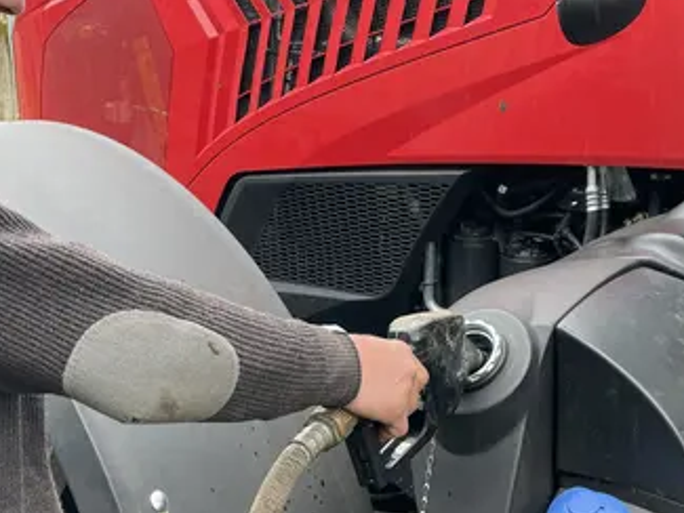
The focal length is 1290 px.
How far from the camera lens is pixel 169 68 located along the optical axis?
2.92m

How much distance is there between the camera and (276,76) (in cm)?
275

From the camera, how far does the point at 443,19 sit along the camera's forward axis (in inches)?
98.9

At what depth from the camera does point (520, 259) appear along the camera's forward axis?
257cm

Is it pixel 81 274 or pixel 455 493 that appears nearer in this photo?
pixel 81 274

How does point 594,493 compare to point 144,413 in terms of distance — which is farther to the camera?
point 594,493

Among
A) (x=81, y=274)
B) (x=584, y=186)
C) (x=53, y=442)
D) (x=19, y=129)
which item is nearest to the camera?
(x=81, y=274)

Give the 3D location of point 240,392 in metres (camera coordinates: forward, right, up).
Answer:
(1.27, -0.10, -0.13)

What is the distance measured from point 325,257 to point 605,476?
115 centimetres

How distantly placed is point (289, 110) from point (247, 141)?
0.14 metres

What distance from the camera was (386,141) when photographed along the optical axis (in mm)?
2600

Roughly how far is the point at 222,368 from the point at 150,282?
4.2 inches

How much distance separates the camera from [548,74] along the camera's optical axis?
7.83 feet

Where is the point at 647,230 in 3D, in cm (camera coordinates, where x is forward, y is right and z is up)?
(216, 50, 4)

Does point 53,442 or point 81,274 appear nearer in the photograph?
point 81,274

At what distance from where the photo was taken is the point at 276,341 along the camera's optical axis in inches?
50.9

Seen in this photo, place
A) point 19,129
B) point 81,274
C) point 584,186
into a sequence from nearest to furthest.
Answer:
point 81,274 < point 19,129 < point 584,186

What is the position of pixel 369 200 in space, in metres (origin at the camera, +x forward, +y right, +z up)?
(2.69, 0.06, 0.12)

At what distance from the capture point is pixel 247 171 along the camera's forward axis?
2824 millimetres

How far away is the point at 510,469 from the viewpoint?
1.73 metres

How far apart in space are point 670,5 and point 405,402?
111 centimetres

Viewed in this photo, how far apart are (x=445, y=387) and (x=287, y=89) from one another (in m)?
1.22

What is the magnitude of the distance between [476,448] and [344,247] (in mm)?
1067
